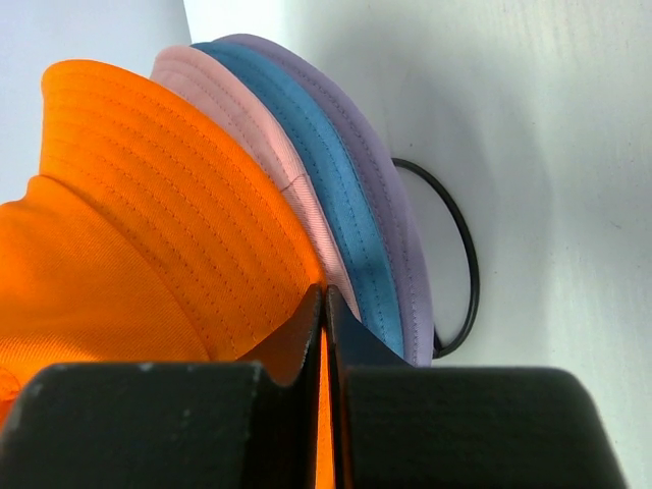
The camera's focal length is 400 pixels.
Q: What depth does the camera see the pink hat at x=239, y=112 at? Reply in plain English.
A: Looks like 148 mm.
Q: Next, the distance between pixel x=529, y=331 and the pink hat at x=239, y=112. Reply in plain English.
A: Just about 176 mm.
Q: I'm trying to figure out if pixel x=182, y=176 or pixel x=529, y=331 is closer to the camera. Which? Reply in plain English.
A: Should be pixel x=182, y=176.
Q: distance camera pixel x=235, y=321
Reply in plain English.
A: It's roughly 140 mm from the lens.
